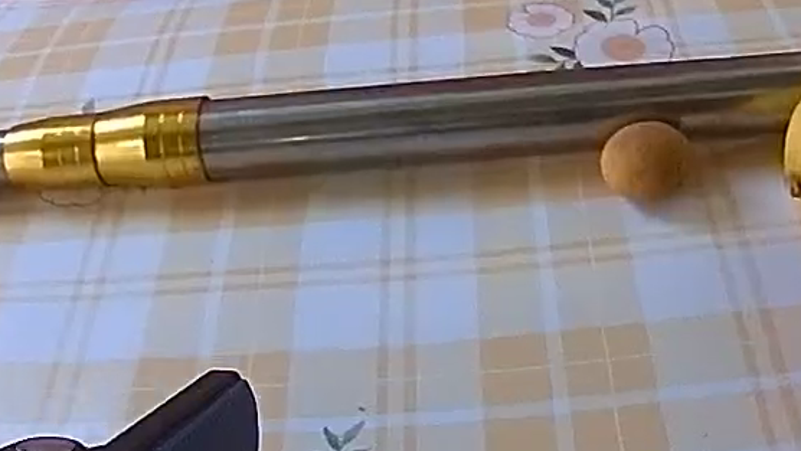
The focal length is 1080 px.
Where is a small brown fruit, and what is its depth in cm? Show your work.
Position in the image: (644, 163)
Opposite edges: (614, 192), (676, 130)
Size in the image = √((676 - 614)² + (192 - 130)²) = 88 px
Real size ≈ 2.8 cm
Distance from the camera = focal length × real size / size in the image = 1080 × 2.8 / 88 = 34.4 cm
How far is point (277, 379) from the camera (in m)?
0.302
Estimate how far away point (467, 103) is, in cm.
36.1
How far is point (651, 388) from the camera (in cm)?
29.5
